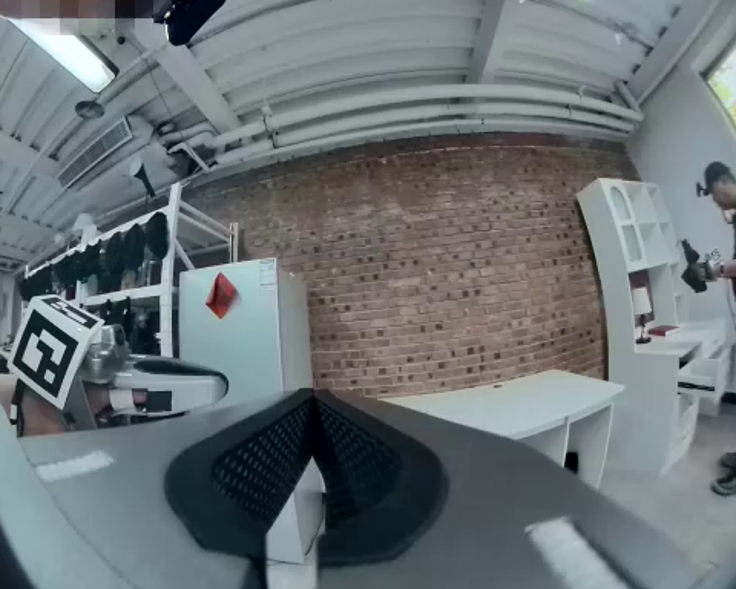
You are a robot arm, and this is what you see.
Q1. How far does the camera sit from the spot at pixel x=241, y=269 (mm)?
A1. 866

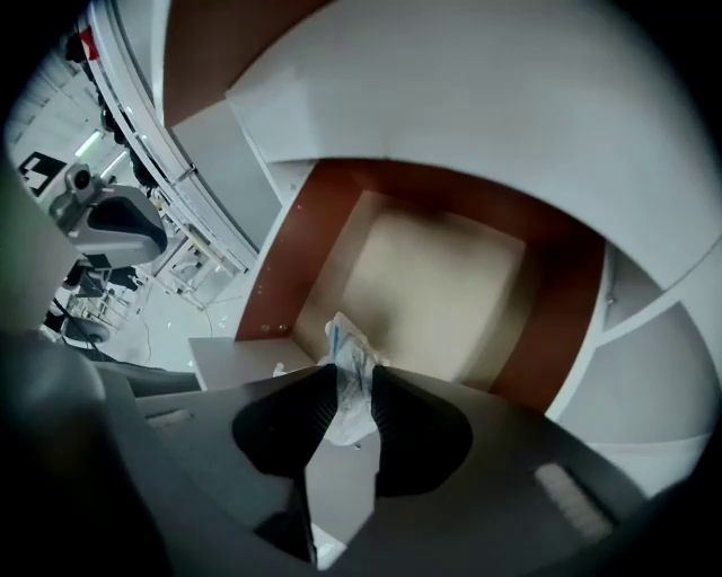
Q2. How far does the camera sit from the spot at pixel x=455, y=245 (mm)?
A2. 189

